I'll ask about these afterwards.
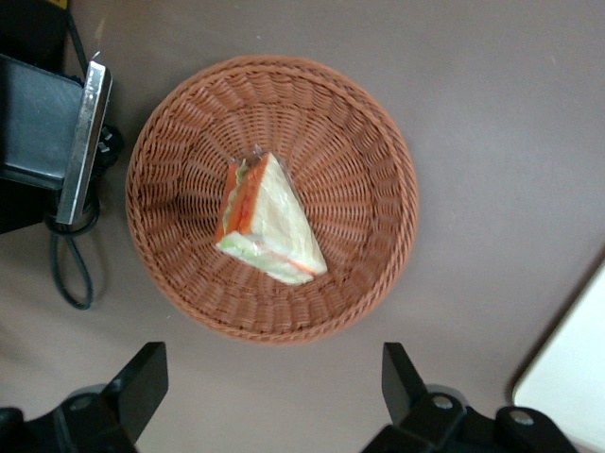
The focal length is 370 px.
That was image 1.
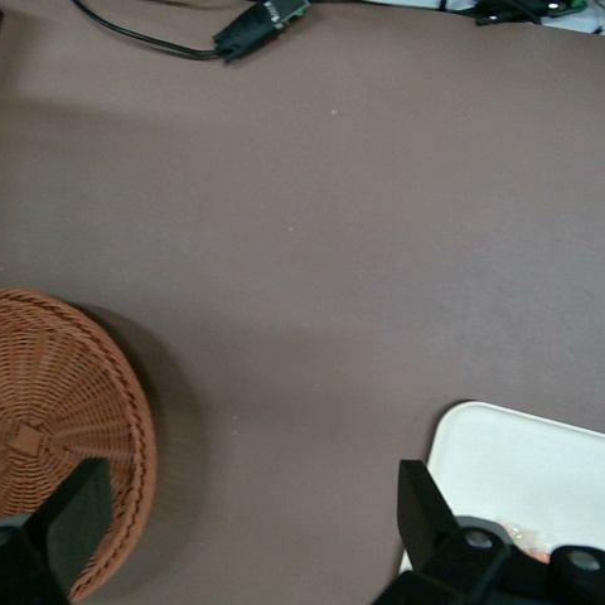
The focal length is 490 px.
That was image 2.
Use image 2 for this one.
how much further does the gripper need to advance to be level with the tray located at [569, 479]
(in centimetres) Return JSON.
{"result_cm": 23.0}

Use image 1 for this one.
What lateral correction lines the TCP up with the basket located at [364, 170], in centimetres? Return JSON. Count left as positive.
{"left_cm": -7.7}

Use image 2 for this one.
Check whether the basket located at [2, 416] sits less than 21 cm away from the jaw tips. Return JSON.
{"result": false}

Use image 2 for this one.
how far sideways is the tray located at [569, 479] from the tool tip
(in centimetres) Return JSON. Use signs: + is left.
{"left_cm": -24.8}

